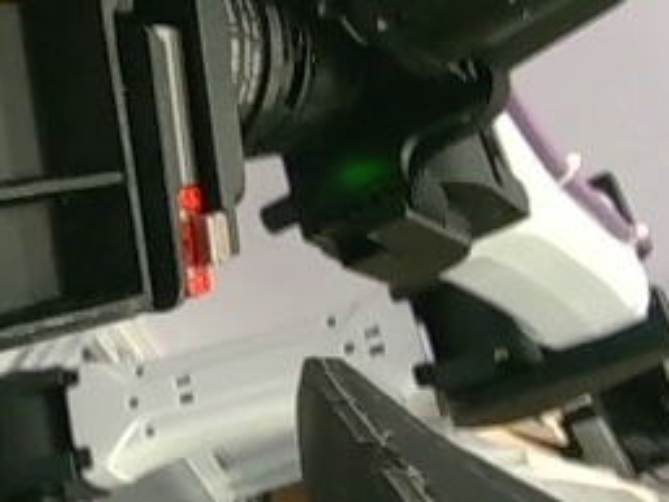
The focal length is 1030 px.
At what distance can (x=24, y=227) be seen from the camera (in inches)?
6.29

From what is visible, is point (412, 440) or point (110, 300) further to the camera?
point (110, 300)

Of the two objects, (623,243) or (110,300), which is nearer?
(110,300)

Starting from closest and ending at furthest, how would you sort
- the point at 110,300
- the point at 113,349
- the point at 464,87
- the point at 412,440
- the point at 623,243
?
1. the point at 412,440
2. the point at 110,300
3. the point at 464,87
4. the point at 623,243
5. the point at 113,349

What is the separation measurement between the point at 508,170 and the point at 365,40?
3.36 inches

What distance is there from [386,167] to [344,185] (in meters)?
0.013

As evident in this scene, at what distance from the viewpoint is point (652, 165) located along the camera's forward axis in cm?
77.8

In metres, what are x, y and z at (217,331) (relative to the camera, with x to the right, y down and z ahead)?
(-0.104, 0.070, 0.894)

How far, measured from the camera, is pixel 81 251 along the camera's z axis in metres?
0.169

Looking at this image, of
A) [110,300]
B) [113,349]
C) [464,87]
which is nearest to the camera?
[110,300]

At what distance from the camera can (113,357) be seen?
0.822m

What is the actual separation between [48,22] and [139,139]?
0.082 feet

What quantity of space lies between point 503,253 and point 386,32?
0.556 ft

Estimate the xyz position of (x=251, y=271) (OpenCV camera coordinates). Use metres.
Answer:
(-0.072, 0.017, 0.862)

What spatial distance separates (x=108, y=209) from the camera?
0.551ft

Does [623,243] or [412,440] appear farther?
[623,243]

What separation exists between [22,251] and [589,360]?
0.386 metres

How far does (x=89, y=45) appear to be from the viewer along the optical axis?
0.166 metres

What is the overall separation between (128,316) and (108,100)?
3.6cm

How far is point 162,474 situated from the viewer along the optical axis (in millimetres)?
870

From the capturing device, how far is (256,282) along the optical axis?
865 mm

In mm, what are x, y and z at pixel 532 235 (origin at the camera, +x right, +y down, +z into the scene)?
(70, -6, 388)

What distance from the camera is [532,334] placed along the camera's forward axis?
0.505 m
